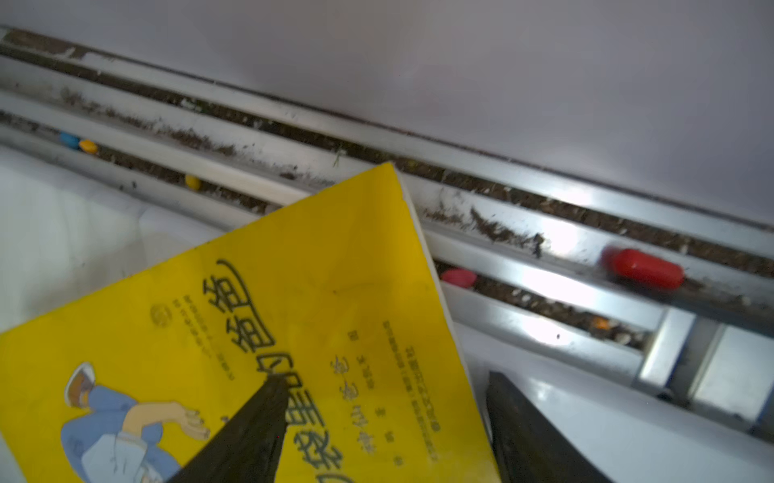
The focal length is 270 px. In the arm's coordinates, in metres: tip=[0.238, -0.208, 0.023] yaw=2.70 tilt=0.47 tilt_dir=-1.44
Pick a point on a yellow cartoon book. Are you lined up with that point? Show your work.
Yellow cartoon book: at (307, 299)
Going straight down, the gripper lands at: (379, 388)
Gap right in the image ≈ -0.024 m
Gap up in the image ≈ 0.030 m
Image right, in the arm's axes = (cos(yaw), sin(yaw)) = (cos(2.70), sin(2.70)) = (-0.904, 0.427)
Image up, in the arm's axes = (-sin(yaw), cos(yaw)) = (-0.427, -0.904)
Move = gap right × image right + gap up × image up = -0.024 × (-0.904, 0.427) + 0.030 × (-0.427, -0.904) = (0.009, -0.037) m
Target = tip + move = (0.238, -0.208) + (0.009, -0.037) = (0.247, -0.245) m
Distance to move = √(0.009² + (-0.037)²) = 0.038 m
Lined up (within 0.02 m)? 0.038 ≥ 0.02, so no
